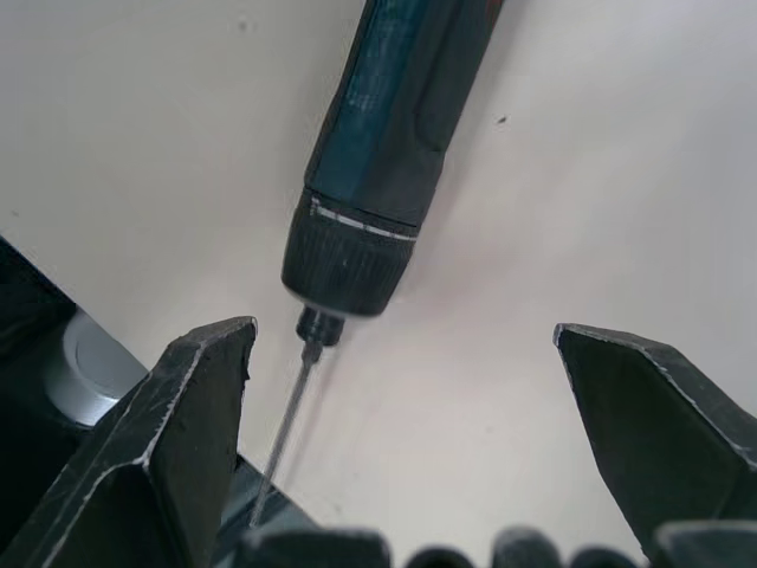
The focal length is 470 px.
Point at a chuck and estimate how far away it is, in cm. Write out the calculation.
Location: (319, 326)
Opposite edges: (298, 321), (339, 336)
Apparent size = √((339 − 298)² + (336 − 321)²) = 44 px
Real size ≈ 1.4 cm
Depth = focal length × real size / apparent size = 470 × 1.4 / 44 = 15.0 cm
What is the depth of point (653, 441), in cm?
7.3
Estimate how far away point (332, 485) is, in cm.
19.5
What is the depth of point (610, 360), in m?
0.082
